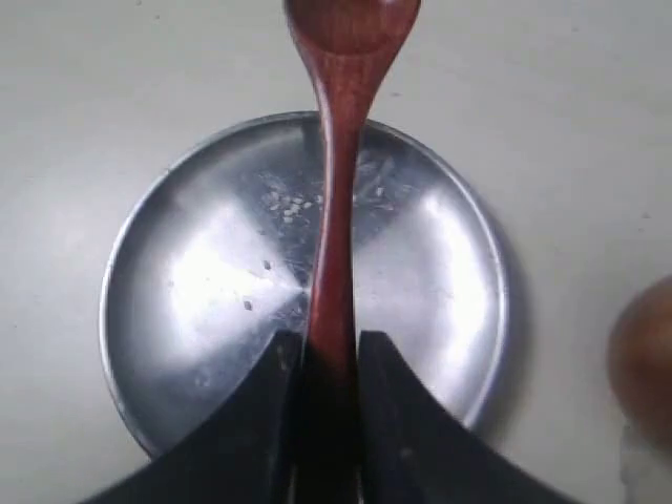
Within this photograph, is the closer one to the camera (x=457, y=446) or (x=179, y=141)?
(x=457, y=446)

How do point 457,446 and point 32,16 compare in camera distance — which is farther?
point 32,16

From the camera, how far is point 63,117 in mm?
343

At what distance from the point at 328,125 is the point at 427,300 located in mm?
148

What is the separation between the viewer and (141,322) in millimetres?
257

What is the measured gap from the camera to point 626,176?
0.919 feet

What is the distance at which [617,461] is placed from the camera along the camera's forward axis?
0.727 feet

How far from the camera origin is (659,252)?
259 mm

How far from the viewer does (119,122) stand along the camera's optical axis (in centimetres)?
33.4

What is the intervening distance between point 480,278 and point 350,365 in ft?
0.53

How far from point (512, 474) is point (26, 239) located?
31.5cm

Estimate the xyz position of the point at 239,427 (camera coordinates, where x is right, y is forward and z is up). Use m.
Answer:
(-0.014, 0.077, -0.029)

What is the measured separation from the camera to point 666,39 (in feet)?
1.04

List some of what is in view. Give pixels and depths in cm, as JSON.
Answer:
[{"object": "plate", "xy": [440, 274], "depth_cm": 25.5}, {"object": "reddish-brown wooden spoon", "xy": [336, 156], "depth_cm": 12.1}]

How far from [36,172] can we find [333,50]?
27.2cm

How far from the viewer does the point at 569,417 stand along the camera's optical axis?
232mm

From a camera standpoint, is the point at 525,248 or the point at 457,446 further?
the point at 525,248

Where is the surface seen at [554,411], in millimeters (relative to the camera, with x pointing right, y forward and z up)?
(99, 234, -81)
